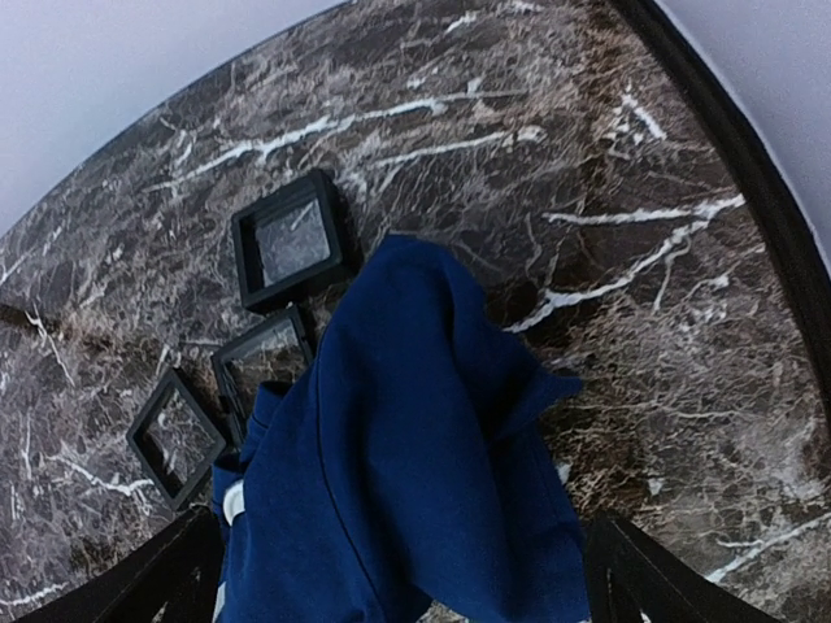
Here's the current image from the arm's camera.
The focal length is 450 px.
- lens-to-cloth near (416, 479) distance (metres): 0.163
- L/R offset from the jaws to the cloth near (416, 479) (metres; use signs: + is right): +0.004
